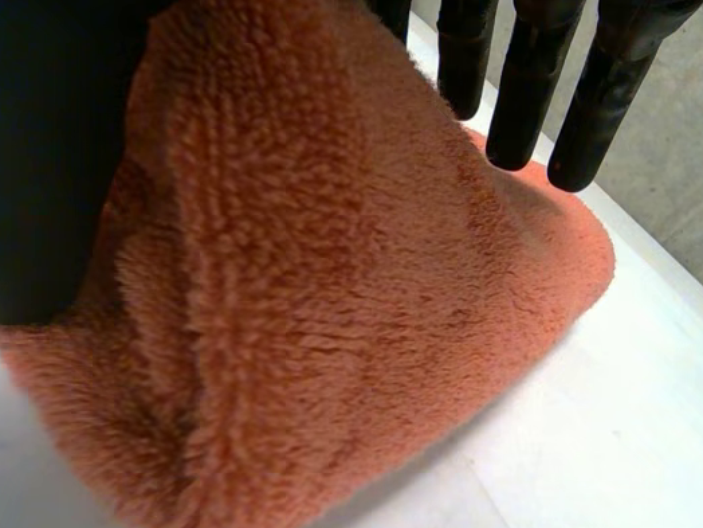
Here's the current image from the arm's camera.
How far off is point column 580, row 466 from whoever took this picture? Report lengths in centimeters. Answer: 16.5 cm
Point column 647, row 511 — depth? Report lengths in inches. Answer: 6.6 in
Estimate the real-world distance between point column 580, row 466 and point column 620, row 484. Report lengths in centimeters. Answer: 1.9 cm
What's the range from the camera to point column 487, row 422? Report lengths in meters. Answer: 0.156 m
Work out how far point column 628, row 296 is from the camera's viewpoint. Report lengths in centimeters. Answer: 33.4 cm
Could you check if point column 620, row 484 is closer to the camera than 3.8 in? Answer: No
